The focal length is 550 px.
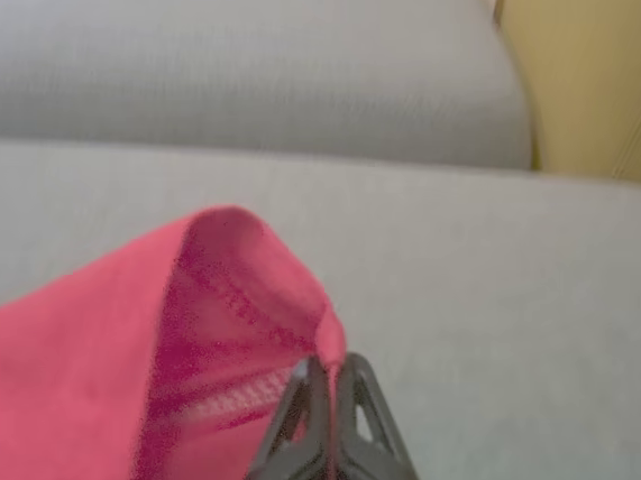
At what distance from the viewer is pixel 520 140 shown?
0.508 meters

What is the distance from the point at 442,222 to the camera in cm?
27.2

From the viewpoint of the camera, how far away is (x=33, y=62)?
1.554 feet

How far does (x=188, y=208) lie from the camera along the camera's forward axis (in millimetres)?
264

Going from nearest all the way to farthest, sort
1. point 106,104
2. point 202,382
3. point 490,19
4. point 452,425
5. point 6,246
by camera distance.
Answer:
point 202,382, point 452,425, point 6,246, point 106,104, point 490,19

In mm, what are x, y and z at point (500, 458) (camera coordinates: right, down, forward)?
(56, 68, 164)

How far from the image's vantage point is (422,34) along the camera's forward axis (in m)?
0.544

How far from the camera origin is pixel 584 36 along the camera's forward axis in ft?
1.574

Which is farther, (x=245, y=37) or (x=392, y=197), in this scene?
(x=245, y=37)

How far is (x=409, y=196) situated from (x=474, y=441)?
150 mm

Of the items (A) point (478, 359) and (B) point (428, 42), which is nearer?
(A) point (478, 359)

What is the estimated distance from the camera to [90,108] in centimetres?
46.8

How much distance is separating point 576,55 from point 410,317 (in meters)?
0.382

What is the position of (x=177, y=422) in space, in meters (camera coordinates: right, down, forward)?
(-0.039, 0.050, 0.147)

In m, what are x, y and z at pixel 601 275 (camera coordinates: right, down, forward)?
(0.126, 0.016, 0.247)

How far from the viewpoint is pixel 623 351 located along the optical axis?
20.7cm

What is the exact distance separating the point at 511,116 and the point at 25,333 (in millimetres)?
447

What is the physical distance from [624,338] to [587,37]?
0.341 metres

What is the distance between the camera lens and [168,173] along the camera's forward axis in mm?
293

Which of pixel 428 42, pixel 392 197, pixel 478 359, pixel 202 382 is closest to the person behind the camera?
pixel 202 382

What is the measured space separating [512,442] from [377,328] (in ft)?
0.205

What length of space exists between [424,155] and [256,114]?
0.144 meters

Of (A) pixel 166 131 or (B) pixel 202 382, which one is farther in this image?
(A) pixel 166 131
